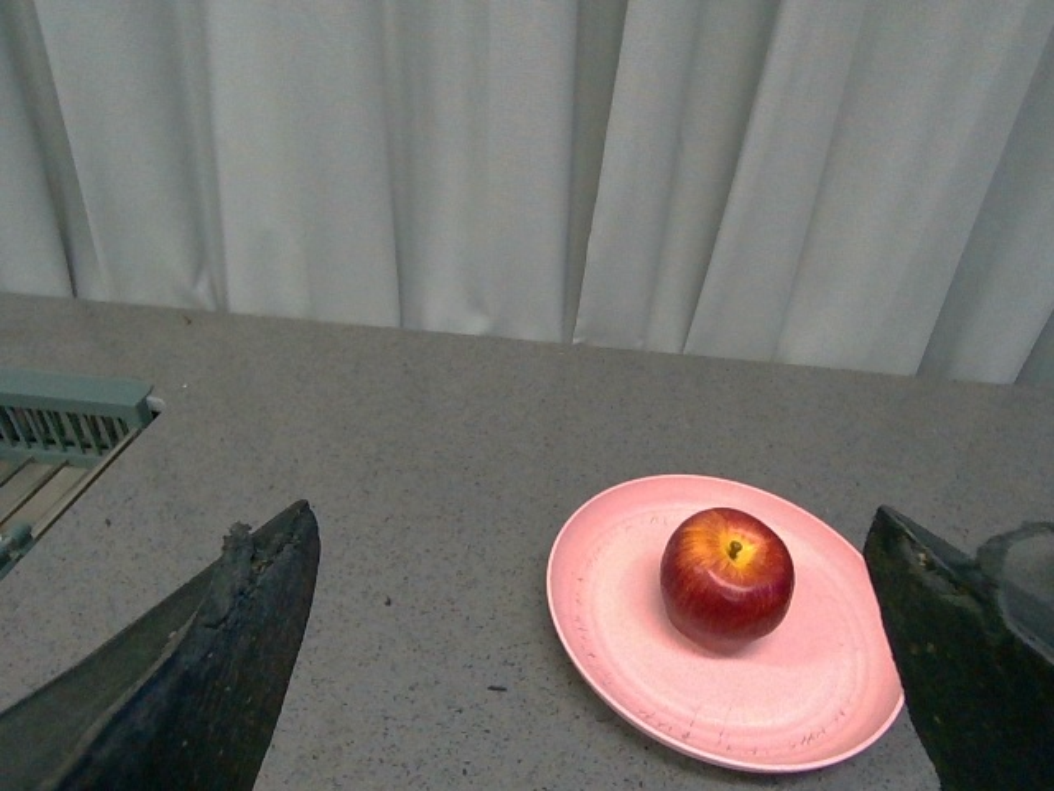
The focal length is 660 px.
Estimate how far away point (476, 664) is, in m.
0.400
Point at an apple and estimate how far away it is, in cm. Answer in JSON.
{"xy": [727, 575], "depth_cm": 38.2}
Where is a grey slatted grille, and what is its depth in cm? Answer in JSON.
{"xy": [58, 421], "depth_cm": 63.1}
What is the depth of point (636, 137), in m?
0.617
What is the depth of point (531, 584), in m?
0.457
